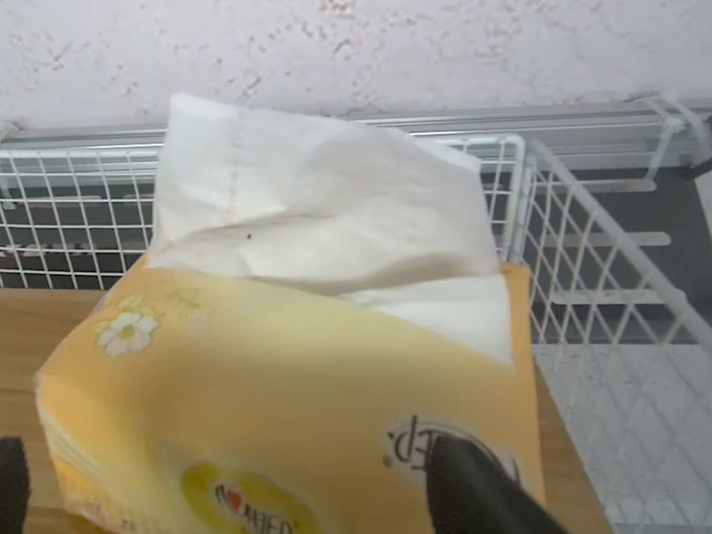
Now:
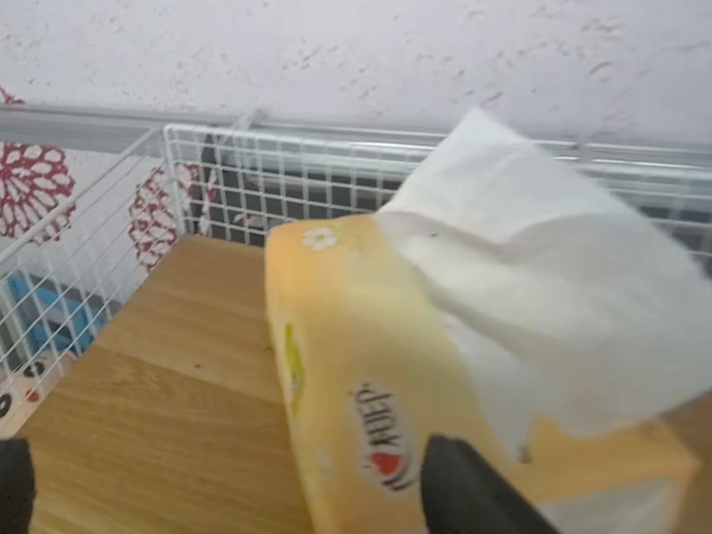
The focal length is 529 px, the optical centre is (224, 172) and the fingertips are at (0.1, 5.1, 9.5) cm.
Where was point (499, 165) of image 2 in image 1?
[236, 143]
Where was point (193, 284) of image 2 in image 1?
out of view
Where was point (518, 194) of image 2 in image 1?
[265, 169]
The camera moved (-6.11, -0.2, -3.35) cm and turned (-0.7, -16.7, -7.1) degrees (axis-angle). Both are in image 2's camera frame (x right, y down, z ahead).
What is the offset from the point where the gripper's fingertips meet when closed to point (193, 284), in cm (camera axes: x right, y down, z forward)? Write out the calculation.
Match in image 1: out of view, so can't triangulate
Estimated depth ≈ 29.5 cm
Right of the camera ≈ -1.8 cm
Down from the camera ≈ 5.8 cm
Offset = (right, down, depth) - fingertips = (-1.8, 5.8, 29.5) - (0.1, 5.1, 9.5) = (-1.9, 0.7, 20.0) cm
Between the fingers? no
